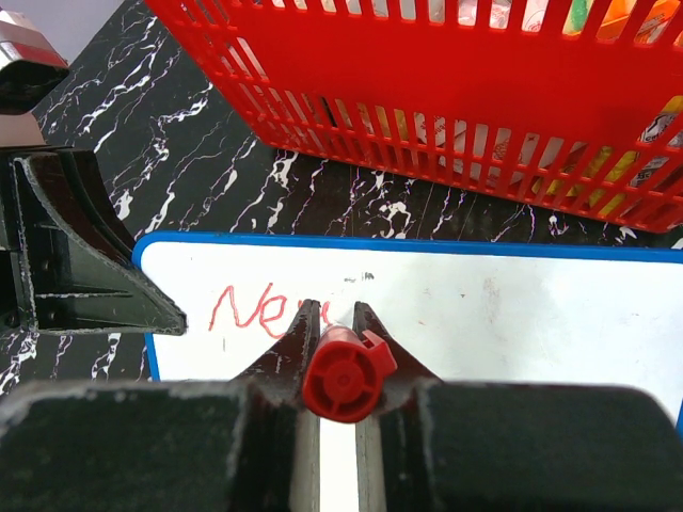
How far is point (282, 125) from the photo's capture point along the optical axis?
386 mm

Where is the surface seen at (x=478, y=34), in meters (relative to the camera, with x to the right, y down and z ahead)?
(0.069, -0.117, 0.214)

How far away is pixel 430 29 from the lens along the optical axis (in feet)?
0.728

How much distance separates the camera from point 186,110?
504mm

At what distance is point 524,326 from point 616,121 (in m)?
0.132

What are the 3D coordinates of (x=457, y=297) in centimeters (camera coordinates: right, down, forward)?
(5.6, 1.8, 21.1)

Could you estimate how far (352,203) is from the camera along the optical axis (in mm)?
405

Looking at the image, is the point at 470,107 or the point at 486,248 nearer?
the point at 486,248

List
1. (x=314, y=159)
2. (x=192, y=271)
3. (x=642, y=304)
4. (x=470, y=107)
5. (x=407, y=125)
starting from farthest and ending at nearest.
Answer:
(x=314, y=159) → (x=407, y=125) → (x=470, y=107) → (x=192, y=271) → (x=642, y=304)

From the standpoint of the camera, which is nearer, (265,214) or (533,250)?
(533,250)

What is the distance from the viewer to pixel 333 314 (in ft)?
0.752

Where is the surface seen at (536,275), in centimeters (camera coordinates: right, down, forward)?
(9.0, 0.7, 19.8)

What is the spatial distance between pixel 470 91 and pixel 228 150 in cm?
29.4

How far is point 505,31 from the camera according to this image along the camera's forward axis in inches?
8.11

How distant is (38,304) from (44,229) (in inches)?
1.65

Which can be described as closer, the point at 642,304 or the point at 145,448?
the point at 145,448

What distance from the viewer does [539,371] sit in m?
0.210

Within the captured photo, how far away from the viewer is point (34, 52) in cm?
20.7

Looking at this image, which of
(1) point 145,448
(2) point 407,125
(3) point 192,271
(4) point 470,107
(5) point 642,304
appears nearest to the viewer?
(1) point 145,448

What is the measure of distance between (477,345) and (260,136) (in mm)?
313

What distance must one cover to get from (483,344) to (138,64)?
0.579 m

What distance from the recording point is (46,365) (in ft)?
1.310

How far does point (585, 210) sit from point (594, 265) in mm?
172
